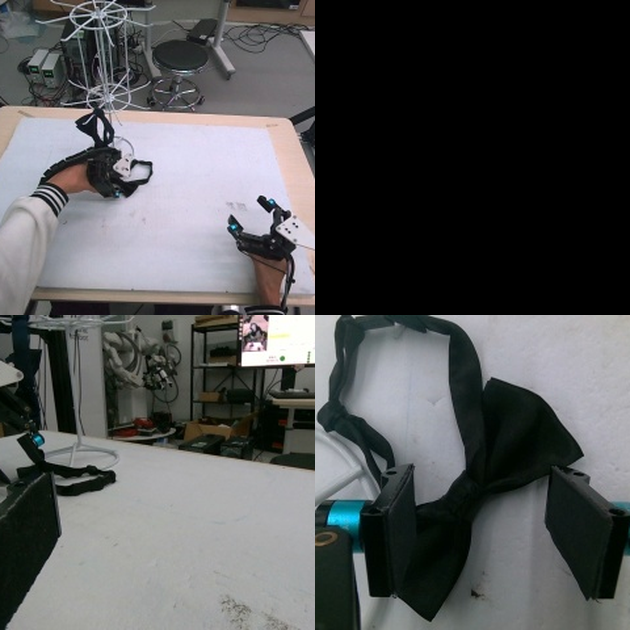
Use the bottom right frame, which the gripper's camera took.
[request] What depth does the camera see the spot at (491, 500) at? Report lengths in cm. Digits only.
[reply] 12.5
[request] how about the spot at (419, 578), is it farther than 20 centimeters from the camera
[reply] nope
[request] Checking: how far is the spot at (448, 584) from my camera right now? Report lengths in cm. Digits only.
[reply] 11.8
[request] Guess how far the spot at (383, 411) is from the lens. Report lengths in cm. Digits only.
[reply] 14.0
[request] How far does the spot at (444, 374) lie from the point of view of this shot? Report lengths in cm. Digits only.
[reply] 13.3
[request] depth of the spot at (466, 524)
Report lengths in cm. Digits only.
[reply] 11.8
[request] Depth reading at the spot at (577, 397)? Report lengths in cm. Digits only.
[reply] 11.8
